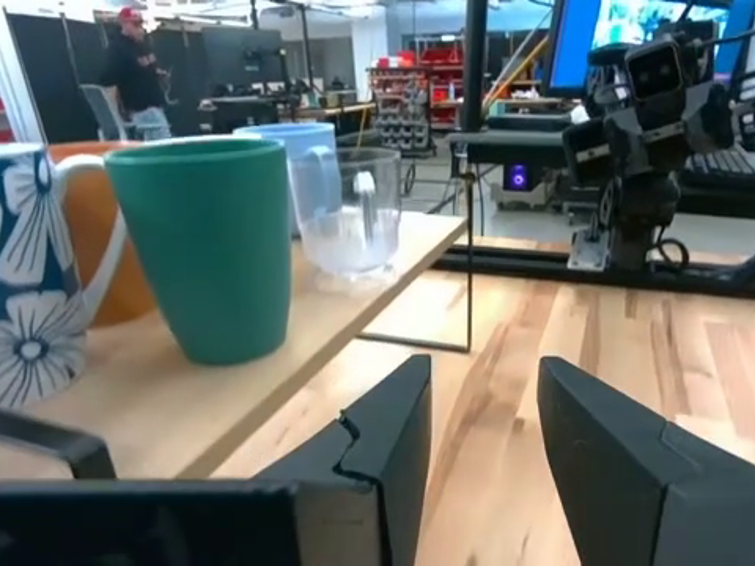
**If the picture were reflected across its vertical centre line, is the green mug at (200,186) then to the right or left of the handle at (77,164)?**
Left

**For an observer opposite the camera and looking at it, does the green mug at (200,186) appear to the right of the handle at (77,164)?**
No

